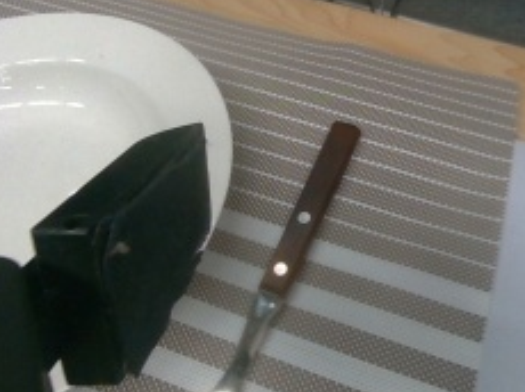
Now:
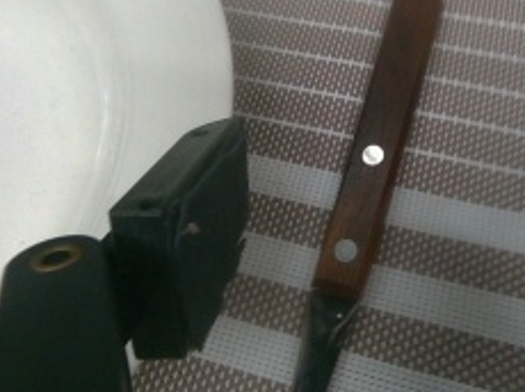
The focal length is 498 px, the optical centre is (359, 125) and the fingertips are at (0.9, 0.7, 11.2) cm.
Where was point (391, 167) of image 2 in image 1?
[314, 226]
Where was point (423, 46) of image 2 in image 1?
[345, 157]
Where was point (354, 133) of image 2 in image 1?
[296, 204]
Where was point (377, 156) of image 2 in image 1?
[306, 218]
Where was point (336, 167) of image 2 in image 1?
[282, 223]
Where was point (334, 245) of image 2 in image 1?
[274, 265]
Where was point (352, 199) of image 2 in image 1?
[288, 240]
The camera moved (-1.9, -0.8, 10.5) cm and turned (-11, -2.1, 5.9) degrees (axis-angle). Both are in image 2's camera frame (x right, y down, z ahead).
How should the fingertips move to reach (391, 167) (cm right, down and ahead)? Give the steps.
Same point in image 1: (314, 226)
Lens distortion: small
Corrected for the turn = (314, 226) rotated by (11, 2.1, -5.9) degrees = (339, 132)
Shift in x = 339 - 391 = -52 px
Pixels from centre = 339 - 359 = -20 px
Depth = (focal length × move right - pixels from centre × move ahead) / shift = (498 × (-1.9) - (-20) × 10.5) / (-52) = (-946.2 - (-210)) / (-52) = -736.2 / (-52) = 14.2 cm
Right of the camera = (x - centre x) × depth / focal length = (391 - 359) × 14.2 / 498 = 0.9 cm
Down from the camera = (y - centre y) × depth / focal length = (167 - 125) × 14.2 / 498 = 1.2 cm
From the fingertips = (right, down, depth) - fingertips = (0.9, 1.2, 14.2) - (0.9, 0.7, 11.2) = (0.0, 0.5, 3.0) cm
Is that point where the fingertips would close? no
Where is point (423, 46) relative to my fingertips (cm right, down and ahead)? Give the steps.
Same point in image 1: (345, 157)
Lens distortion: small
Corrected for the turn = (345, 157) rotated by (11, 2.1, -5.9) degrees = (362, 61)
Shift in x = 362 - 423 = -61 px
Pixels from centre = 362 - 359 = 3 px
Depth = (focal length × move right - pixels from centre × move ahead) / shift = (498 × (-1.9) - 3 × 10.5) / (-61) = (-946.2 - 31.5) / (-61) = -977.7 / (-61) = 16.0 cm
Right of the camera = (x - centre x) × depth / focal length = (423 - 359) × 16.0 / 498 = 2.1 cm
Down from the camera = (y - centre y) × depth / focal length = (46 - 125) × 16.0 / 498 = -2.5 cm
From the fingertips = (right, down, depth) - fingertips = (2.1, -2.5, 16.0) - (0.9, 0.7, 11.2) = (1.2, -3.2, 4.8) cm
Is that point where the fingertips would close? no
